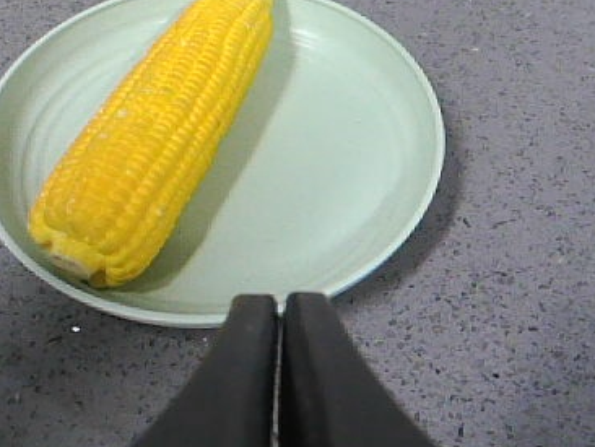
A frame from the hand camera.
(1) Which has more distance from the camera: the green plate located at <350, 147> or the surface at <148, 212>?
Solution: The green plate located at <350, 147> sits farther back.
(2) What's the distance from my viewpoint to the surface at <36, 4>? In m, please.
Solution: Approximately 0.398m.
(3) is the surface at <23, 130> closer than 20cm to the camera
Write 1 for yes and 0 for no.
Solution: 0
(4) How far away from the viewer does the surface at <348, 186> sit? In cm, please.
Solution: Approximately 31.9cm.
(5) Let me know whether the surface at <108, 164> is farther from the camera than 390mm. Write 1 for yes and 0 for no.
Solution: 0
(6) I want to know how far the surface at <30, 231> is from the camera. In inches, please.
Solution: Depth: 11.4in.
